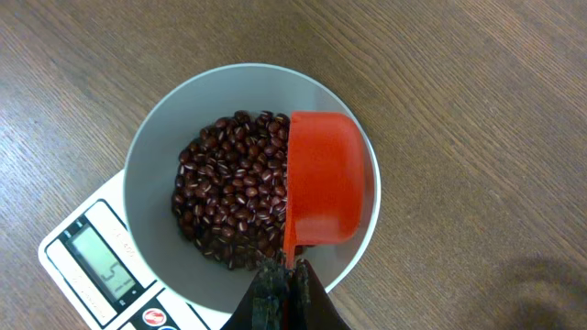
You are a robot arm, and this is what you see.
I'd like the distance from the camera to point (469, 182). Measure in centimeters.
Somewhere near 23.2 cm.
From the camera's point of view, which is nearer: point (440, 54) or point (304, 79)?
Point (304, 79), by the look of it.
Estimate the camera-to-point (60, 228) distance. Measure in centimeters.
The depth is 20.0 cm.
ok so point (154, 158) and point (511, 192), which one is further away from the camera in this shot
Point (511, 192) sits farther back.
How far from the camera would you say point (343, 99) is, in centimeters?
The camera is 23.9 cm from point (343, 99).
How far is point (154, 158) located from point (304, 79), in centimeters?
About 8.6 cm apart.
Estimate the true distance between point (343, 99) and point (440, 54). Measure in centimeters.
Just about 9.4 cm.
